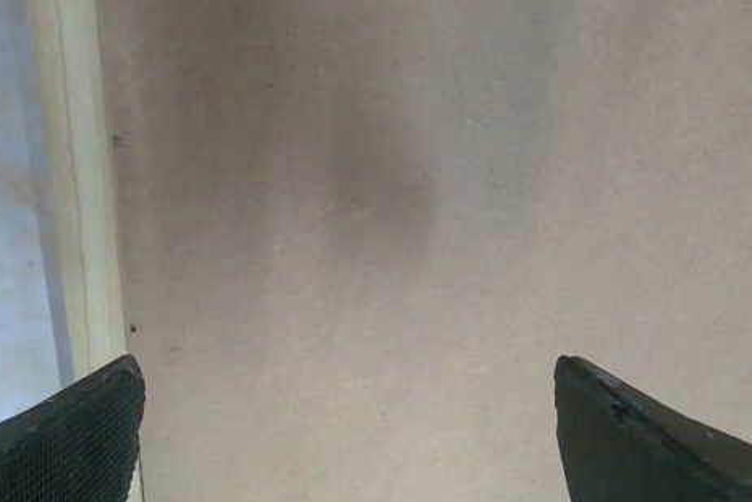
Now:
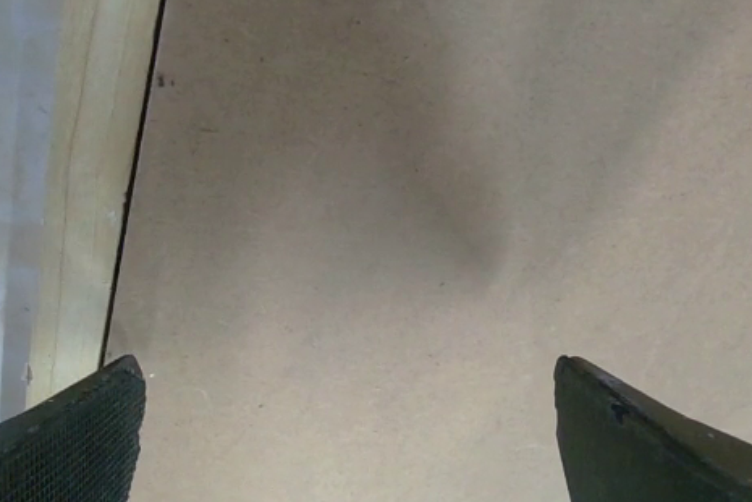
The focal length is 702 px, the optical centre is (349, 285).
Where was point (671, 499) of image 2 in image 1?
on the gripper
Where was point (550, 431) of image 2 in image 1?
out of view
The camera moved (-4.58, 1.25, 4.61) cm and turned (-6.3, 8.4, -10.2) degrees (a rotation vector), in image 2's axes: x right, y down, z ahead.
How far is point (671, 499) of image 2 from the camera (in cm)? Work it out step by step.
Same point in image 1: it moves with the camera, so can't triangulate
Depth by eye ≈ 9.4 cm
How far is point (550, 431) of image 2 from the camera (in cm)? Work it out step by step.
Same point in image 1: out of view, so can't triangulate
Depth by eye ≈ 21.2 cm
